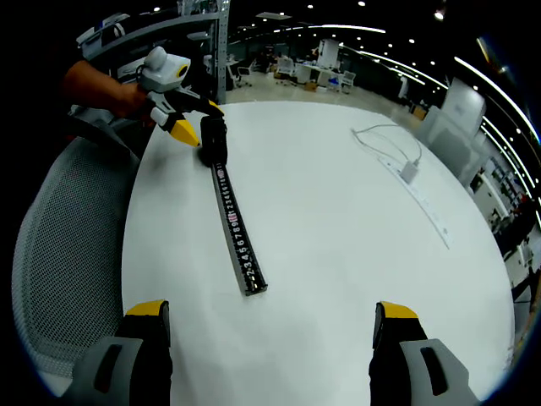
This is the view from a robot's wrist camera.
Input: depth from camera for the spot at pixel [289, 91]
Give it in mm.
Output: 2836 millimetres
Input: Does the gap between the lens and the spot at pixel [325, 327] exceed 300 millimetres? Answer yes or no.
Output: No
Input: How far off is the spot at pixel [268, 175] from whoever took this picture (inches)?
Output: 11.5 inches
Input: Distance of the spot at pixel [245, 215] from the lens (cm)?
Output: 24.1 centimetres
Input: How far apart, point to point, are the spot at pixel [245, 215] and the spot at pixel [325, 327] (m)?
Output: 0.174 metres
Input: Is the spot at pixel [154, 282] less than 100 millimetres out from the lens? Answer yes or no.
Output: No
